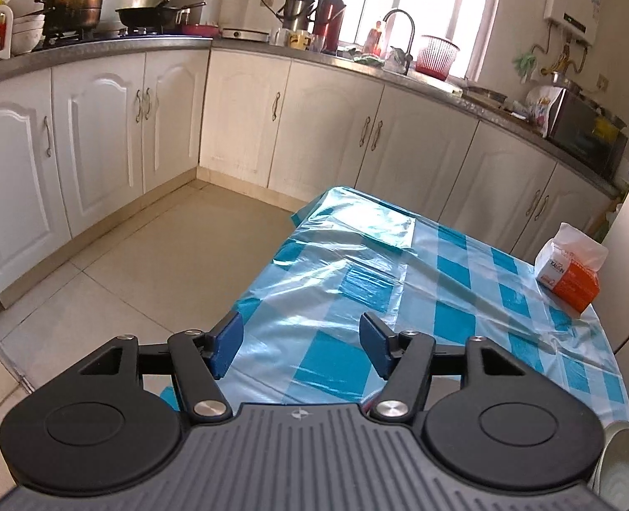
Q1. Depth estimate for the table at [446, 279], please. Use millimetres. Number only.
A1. 340

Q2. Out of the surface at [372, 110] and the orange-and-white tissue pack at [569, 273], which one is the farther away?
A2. surface at [372, 110]

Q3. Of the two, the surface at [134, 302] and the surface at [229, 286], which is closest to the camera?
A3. surface at [134, 302]

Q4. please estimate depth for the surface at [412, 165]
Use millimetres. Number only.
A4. 1085

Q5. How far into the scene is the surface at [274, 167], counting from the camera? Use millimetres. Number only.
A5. 1277

